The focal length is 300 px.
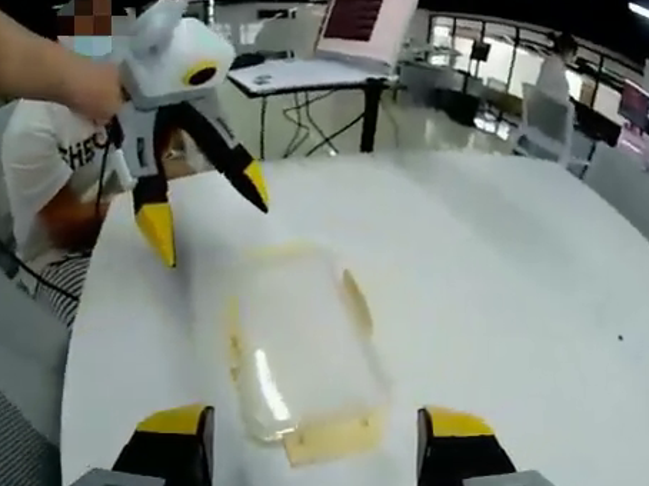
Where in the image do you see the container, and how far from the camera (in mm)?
[303, 352], 221 mm

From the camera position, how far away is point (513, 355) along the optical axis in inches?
8.85

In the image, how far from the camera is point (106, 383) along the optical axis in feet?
0.580

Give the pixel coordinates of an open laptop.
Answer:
(370, 13)

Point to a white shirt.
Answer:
(46,159)

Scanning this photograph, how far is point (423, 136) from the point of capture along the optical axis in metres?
3.203

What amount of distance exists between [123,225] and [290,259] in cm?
24.3

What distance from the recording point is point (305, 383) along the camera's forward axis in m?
0.200

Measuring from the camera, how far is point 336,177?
459mm

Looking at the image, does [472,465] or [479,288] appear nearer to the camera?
[472,465]

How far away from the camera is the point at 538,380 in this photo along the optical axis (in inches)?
7.93

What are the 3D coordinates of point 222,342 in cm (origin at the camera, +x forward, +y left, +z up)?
(22.2, 8.1, -7.8)

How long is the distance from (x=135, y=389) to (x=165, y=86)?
228 mm

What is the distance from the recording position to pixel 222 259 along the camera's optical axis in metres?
0.299

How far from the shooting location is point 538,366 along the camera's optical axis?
0.214 meters

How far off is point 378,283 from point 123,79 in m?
0.288

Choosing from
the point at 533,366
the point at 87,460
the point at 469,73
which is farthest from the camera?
the point at 469,73

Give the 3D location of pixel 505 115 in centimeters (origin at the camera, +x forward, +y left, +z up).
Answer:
(404.6, -297.6, 219.0)

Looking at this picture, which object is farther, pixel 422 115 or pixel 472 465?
pixel 422 115

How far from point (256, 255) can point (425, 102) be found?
15.832 ft
